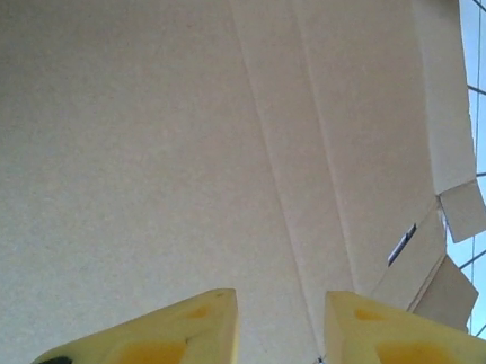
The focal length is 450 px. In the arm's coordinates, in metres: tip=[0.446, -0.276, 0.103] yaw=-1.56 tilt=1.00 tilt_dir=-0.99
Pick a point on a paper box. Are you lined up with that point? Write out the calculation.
Paper box: pixel (118, 102)
Spot straight below the gripper: (65, 251)
Error right in the image ≈ 0.019 m
Error up in the image ≈ 0.052 m
Image right, in the arm's axes = (cos(yaw), sin(yaw)) = (cos(-1.56), sin(-1.56)) = (0.011, -1.000)
Image up, in the arm's axes = (-sin(yaw), cos(yaw)) = (1.000, 0.011)
Move = error right × image right + error up × image up = 0.019 × (0.011, -1.000) + 0.052 × (1.000, 0.011) = (0.052, -0.018) m
Goal = tip + move = (0.446, -0.276) + (0.052, -0.018) = (0.498, -0.294) m
Length of the move = √(0.052² + (-0.018)²) = 0.055 m
Lined up (within 0.02 m)? 0.055 ≥ 0.02, so no
